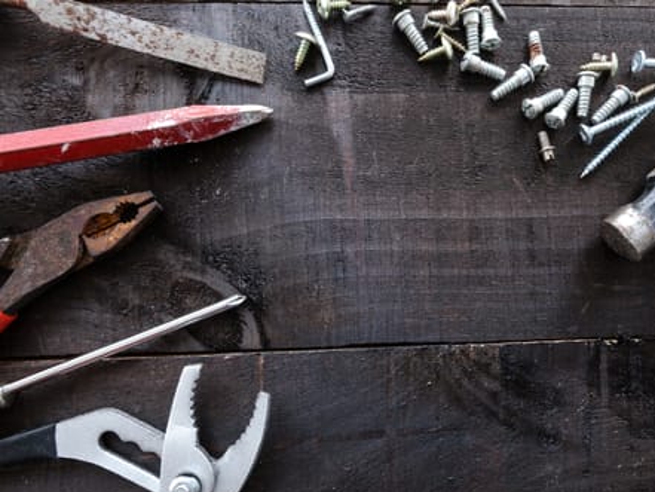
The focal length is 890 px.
Find the depth of the wood screw at x=410, y=30. roughly 41.5 centimetres
Not the pixel distance, the real one: how far is the wood screw at x=410, y=30 from point x=380, y=115? roughly 4.1 centimetres
How far does the camera sit from point x=380, y=115? roughly 41.8 centimetres
